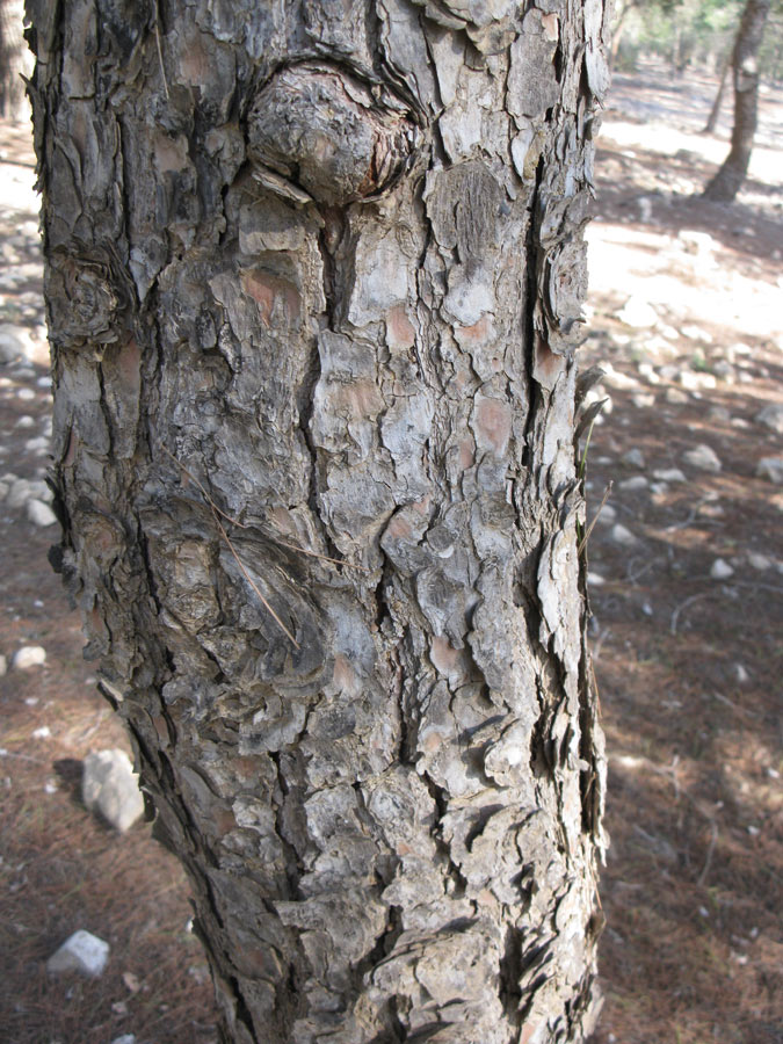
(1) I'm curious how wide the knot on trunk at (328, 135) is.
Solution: about 3.5 inches
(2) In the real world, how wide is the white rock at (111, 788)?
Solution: about 3.6 inches
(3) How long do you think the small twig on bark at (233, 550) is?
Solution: about 5.7 inches
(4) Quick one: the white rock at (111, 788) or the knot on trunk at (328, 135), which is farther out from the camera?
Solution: the white rock
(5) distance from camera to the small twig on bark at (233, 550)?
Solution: about 27.4 inches
